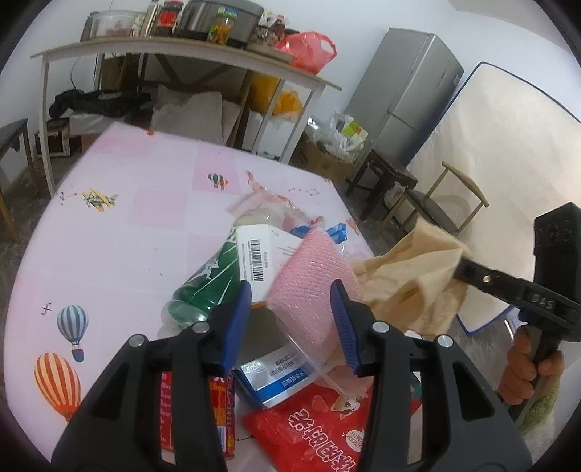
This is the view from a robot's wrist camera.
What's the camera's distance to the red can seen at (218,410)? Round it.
roughly 4 inches
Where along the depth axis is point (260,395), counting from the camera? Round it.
roughly 6 inches
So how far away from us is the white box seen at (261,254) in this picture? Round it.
roughly 7 inches
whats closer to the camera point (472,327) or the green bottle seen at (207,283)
the green bottle seen at (207,283)
